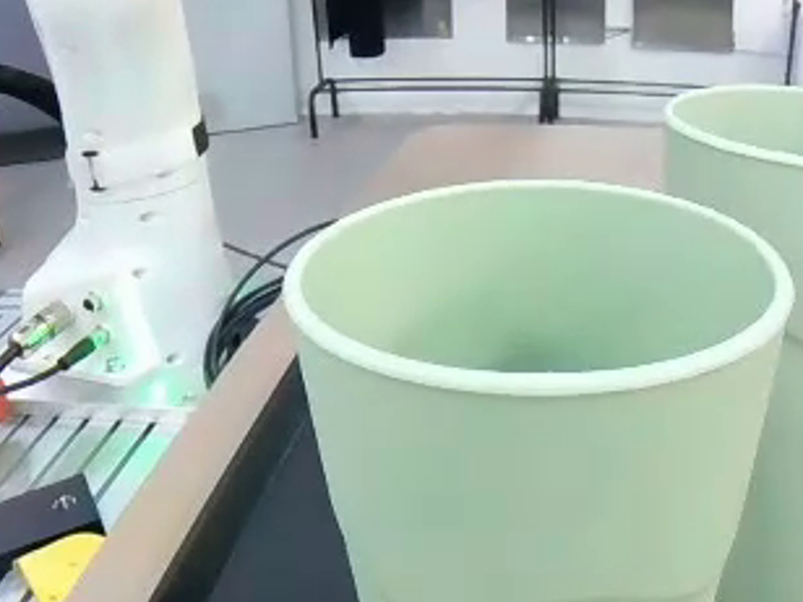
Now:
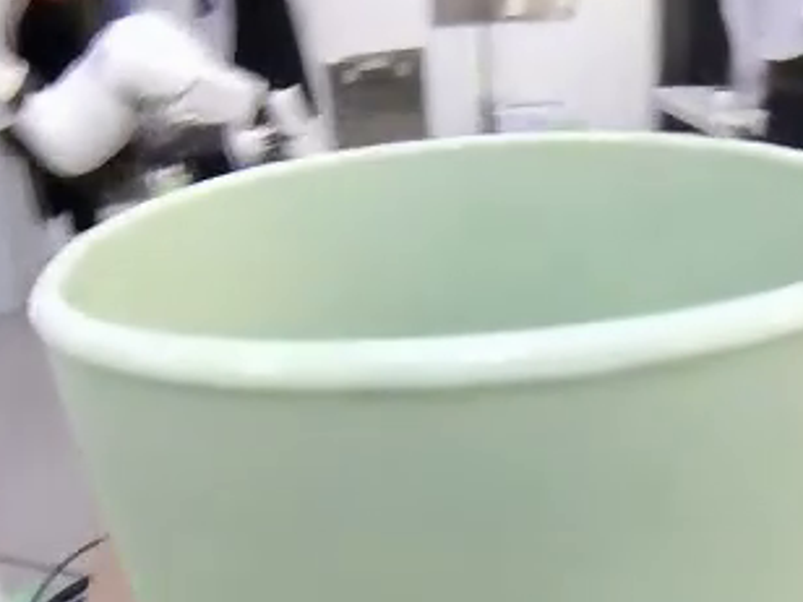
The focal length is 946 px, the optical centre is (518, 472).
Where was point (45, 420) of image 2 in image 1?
[289, 223]
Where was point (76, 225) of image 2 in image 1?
[354, 48]
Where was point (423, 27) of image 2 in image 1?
out of view
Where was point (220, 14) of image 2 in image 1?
out of view
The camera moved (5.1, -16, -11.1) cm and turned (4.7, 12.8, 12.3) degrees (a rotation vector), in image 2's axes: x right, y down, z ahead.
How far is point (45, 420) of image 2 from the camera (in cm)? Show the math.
In image 1: (289, 223)
Lens distortion: too large to triangulate
Estimated depth: about 286.8 cm
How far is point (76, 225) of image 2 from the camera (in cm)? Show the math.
In image 1: (354, 48)
Lens distortion: too large to triangulate
Estimated depth: about 352.8 cm
